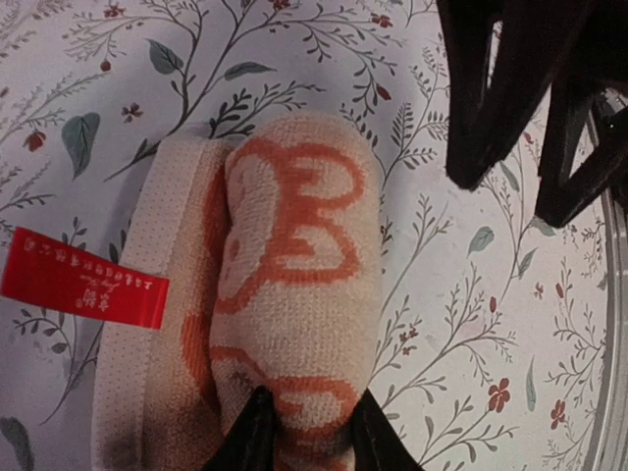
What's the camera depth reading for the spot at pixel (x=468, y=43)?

around 88 millimeters

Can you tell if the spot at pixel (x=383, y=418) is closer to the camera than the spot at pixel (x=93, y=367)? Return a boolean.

true

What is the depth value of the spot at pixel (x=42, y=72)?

around 123 millimeters

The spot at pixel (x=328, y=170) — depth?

around 85 millimeters

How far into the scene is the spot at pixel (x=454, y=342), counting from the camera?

around 140 millimeters

